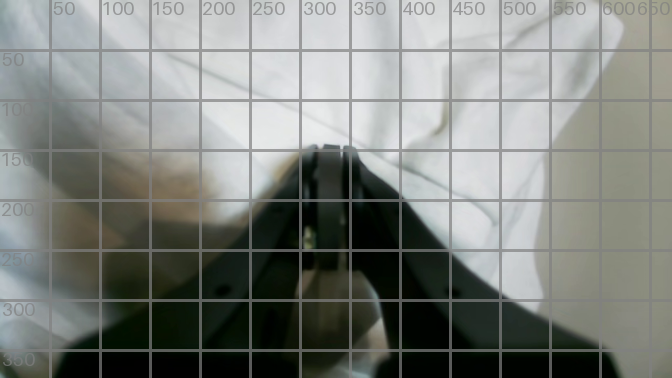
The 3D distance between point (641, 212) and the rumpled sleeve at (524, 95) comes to 11.0 centimeters.
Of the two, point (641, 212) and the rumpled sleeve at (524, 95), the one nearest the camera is the rumpled sleeve at (524, 95).
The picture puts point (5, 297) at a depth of 9.3 centimeters.
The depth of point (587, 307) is 15.9 centimeters.
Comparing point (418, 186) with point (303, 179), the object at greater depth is point (418, 186).
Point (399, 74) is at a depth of 12.3 centimeters.
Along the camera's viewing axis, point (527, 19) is 14.2 centimeters out.
